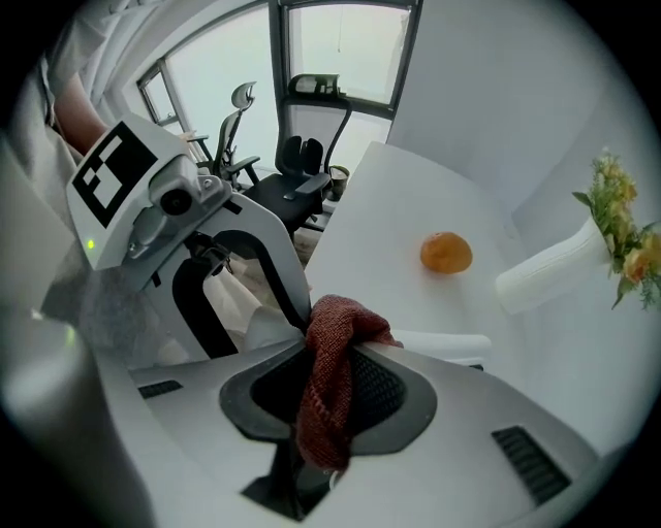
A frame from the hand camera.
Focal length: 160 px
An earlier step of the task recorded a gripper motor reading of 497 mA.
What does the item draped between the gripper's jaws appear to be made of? It appears to be made of knitted or woven fabric.
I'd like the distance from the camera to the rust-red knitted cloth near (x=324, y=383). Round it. 8 cm
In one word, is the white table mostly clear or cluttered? Clear
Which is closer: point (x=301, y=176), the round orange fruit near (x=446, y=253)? the round orange fruit near (x=446, y=253)
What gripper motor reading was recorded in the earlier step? The recorded gripper motor reading was 497 mA.
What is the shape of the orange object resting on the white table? It is roughly round.
